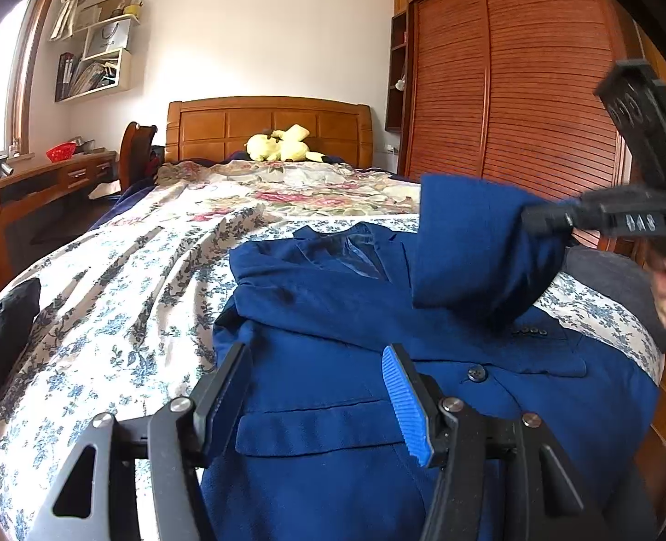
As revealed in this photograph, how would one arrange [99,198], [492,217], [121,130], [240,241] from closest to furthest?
[492,217] → [240,241] → [99,198] → [121,130]

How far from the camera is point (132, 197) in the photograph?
880 millimetres

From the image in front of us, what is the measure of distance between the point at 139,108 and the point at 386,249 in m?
1.98

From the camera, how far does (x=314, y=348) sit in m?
0.28

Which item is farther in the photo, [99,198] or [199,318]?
[99,198]

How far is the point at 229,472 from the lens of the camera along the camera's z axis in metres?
0.13

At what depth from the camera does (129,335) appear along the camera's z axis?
0.830 ft

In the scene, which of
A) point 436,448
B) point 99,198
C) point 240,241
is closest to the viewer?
point 436,448

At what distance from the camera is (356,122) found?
1876mm

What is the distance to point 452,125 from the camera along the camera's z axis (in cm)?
126.4

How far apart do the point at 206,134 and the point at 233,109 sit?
0.811ft

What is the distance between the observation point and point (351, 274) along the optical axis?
43.3 cm

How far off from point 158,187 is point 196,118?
76.0 cm

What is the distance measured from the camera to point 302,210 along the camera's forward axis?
2.754 ft

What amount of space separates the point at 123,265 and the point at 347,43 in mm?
2158

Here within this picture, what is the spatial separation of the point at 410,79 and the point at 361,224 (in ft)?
4.87

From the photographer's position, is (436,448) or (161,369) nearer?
(436,448)

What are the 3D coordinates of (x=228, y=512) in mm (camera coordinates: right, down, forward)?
(-56, 135, 106)

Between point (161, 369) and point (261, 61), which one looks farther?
point (261, 61)

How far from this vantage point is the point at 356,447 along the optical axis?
166mm

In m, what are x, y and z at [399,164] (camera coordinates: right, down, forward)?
(0.445, -0.699, 1.744)

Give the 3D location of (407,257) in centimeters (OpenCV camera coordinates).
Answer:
(14.9, -2.7, 55.1)

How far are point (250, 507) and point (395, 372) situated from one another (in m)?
0.12
